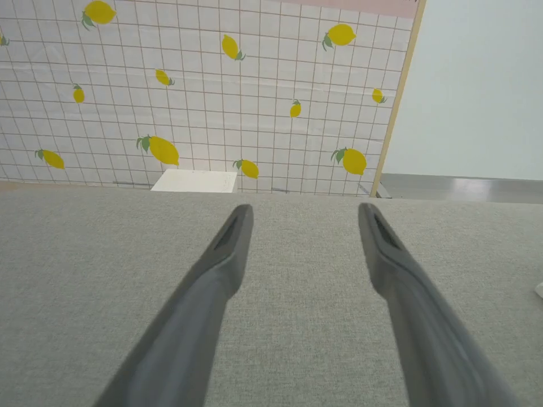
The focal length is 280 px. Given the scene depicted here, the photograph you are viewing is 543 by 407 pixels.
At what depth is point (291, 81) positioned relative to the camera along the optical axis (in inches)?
29.85

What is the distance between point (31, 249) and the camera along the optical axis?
28.4cm

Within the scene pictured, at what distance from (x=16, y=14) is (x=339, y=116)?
86.1 cm

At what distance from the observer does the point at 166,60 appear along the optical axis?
28.87 inches

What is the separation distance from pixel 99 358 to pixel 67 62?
0.836 metres

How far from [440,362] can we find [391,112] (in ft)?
2.812

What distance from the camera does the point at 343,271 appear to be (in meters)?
0.260

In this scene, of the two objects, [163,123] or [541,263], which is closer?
[541,263]

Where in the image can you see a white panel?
(521, 85)

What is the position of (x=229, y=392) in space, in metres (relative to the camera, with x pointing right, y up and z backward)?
(-0.026, -0.116, -0.175)

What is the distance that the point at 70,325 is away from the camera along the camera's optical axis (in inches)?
8.36

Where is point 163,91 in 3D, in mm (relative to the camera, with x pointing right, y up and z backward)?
(-298, 309, -778)

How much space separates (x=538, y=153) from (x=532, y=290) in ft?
4.042

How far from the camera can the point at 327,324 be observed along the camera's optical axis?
0.697 feet

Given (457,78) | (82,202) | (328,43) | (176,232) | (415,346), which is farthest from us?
(457,78)

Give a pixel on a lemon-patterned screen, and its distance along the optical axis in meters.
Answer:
(171, 90), 0.777 meters

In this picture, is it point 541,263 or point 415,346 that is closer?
point 415,346

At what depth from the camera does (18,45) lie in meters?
0.713

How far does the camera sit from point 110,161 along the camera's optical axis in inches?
35.36
